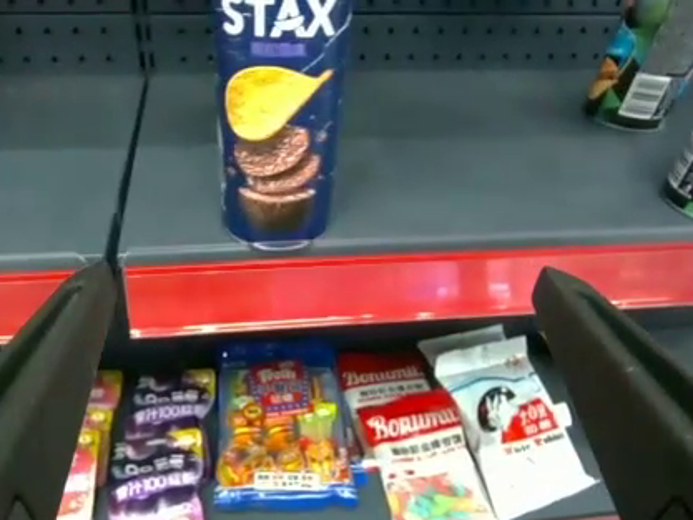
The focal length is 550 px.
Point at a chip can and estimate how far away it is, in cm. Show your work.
Location: (665, 30)
Endpoints: (612, 40), (692, 72)
Size in the image = sqrt((692 - 612)^2 + (72 - 40)^2) = 86 px
Actual size: about 6.4 cm
Depth = focal length * actual size / size in the image = 550 * 6.4 / 86 = 40.9 cm
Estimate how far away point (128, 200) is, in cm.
34.9
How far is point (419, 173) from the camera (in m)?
0.376
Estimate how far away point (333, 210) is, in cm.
33.7
